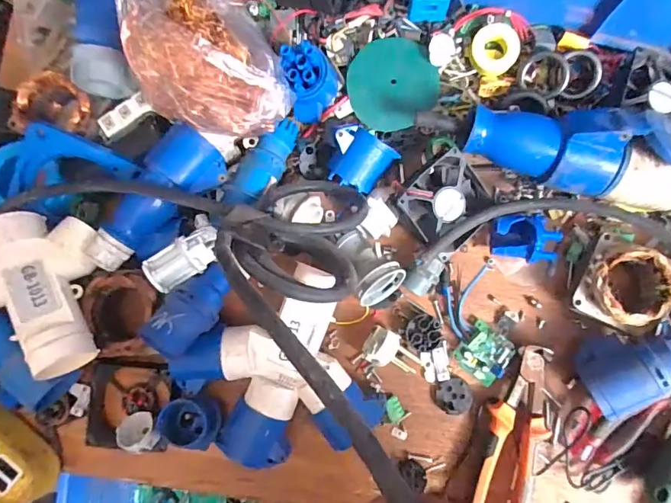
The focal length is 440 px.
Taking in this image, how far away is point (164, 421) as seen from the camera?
0.420 meters

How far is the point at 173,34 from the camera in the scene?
0.346 metres

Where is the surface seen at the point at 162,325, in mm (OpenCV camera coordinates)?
(-147, 63, 384)

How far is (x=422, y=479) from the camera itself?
17.27 inches

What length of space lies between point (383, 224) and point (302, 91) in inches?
5.77

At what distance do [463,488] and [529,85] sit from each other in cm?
41.2

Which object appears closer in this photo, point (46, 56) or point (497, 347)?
point (497, 347)

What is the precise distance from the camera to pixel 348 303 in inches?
18.48

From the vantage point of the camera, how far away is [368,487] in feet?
1.453

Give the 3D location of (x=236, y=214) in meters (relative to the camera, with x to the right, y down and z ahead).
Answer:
(-0.078, -0.030, 0.358)

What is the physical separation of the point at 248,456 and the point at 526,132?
38.5 centimetres

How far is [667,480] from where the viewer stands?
0.390m

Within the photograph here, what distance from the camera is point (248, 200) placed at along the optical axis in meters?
0.409

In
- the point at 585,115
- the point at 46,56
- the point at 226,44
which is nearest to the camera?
the point at 226,44

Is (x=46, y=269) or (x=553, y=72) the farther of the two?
(x=553, y=72)

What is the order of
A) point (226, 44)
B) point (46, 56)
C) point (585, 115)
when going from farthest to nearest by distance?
point (46, 56)
point (585, 115)
point (226, 44)

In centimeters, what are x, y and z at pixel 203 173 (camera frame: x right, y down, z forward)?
(-12.2, -7.3, 41.9)

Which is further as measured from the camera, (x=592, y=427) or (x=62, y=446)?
(x=62, y=446)

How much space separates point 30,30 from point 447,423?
621 mm

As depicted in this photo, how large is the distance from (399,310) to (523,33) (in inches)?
12.18

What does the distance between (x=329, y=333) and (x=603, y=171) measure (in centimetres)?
29.8

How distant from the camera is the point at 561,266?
0.441 m

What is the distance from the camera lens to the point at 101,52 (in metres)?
0.419
